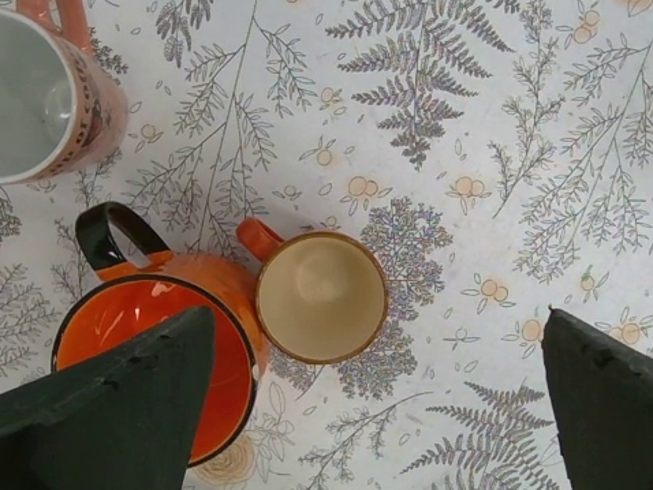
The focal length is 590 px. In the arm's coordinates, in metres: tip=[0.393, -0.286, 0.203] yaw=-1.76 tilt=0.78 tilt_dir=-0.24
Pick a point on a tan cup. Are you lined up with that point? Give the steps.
Tan cup: at (321, 290)
Going straight down, the gripper lands at: (364, 260)
Error right in the image ≈ -0.021 m
Error up in the image ≈ -0.015 m
Image right, in the arm's axes = (cos(yaw), sin(yaw)) = (cos(-1.76), sin(-1.76)) = (-0.188, -0.982)
Image up, in the arm's axes = (-sin(yaw), cos(yaw)) = (0.982, -0.188)
Move = error right * image right + error up * image up = -0.021 * (-0.188, -0.982) + (-0.015) * (0.982, -0.188) = (-0.011, 0.023) m
Target = tip + move = (0.393, -0.286) + (-0.011, 0.023) = (0.382, -0.263) m
Length of the move = sqrt((-0.011)^2 + 0.023^2) = 0.025 m
Lined up (within 0.02 m)? 0.025 >= 0.02, so no
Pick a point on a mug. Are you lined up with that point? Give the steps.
Mug: at (11, 98)
Going straight down, the gripper lands at: (364, 260)
Error right in the image ≈ -0.177 m
Error up in the image ≈ 0.078 m
Image right, in the arm's axes = (cos(yaw), sin(yaw)) = (cos(-1.76), sin(-1.76)) = (-0.188, -0.982)
Image up, in the arm's axes = (-sin(yaw), cos(yaw)) = (0.982, -0.188)
Move = error right * image right + error up * image up = -0.177 * (-0.188, -0.982) + 0.078 * (0.982, -0.188) = (0.110, 0.159) m
Target = tip + move = (0.393, -0.286) + (0.110, 0.159) = (0.503, -0.127) m
Length of the move = sqrt(0.110^2 + 0.159^2) = 0.193 m
Lined up (within 0.02 m)? 0.193 >= 0.02, so no
